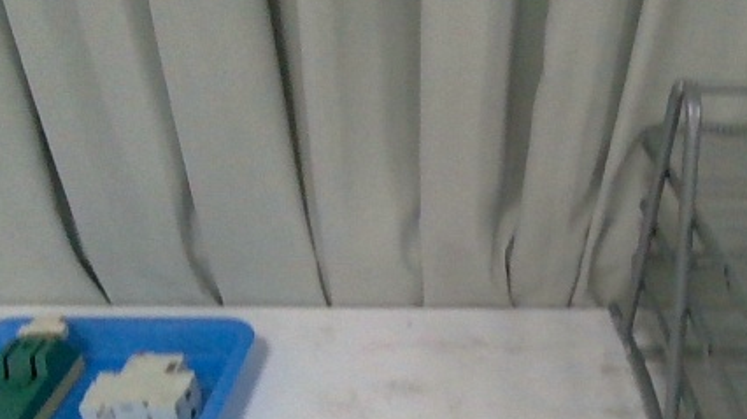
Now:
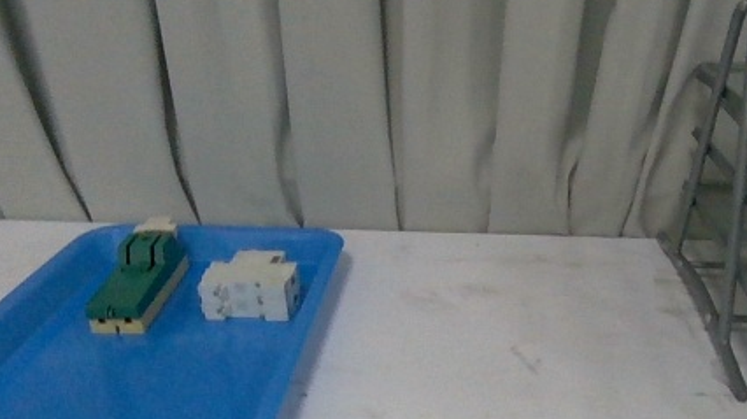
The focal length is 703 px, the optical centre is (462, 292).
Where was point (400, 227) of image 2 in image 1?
[327, 302]
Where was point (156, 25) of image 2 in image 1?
[31, 102]
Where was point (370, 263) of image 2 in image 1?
[289, 353]
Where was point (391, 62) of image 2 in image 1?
[299, 135]
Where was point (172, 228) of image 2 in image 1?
[61, 329]
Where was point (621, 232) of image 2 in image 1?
[570, 302]
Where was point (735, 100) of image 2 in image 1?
[677, 183]
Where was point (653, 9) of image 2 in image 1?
[587, 75]
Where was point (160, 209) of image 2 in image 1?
[62, 290]
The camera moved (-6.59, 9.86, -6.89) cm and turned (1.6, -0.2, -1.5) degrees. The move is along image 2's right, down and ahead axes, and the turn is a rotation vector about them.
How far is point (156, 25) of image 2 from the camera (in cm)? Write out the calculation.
Match in image 1: (31, 102)
Lens distortion: small
Corrected for the turn = (31, 102) rotated by (-1.6, 0.2, 1.5) degrees = (42, 112)
Parallax in x = 42 - 156 = -114 px
Pixels from centre = 42 - 462 = -420 px
Depth = (focal length * move right - pixels from centre * move ahead) / parallax = (703 * (-6.59) - (-420) * (-6.89)) / (-114) = (-4632.77 - 2893.8) / (-114) = -7526.57 / (-114) = 66.0 cm
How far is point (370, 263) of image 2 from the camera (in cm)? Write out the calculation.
Match in image 1: (289, 353)
Lens distortion: small
Corrected for the turn = (289, 353) rotated by (-1.6, 0.2, 1.5) degrees = (289, 368)
Parallax in y = 368 - 263 = 105 px
Pixels from centre = 368 - 292 = 76 px
Depth = (focal length * move down - pixels from centre * move ahead) / parallax = (703 * 9.86 - 76 * (-6.89)) / 105 = (6931.58 - (-523.64)) / 105 = 7455.22 / 105 = 71.0 cm
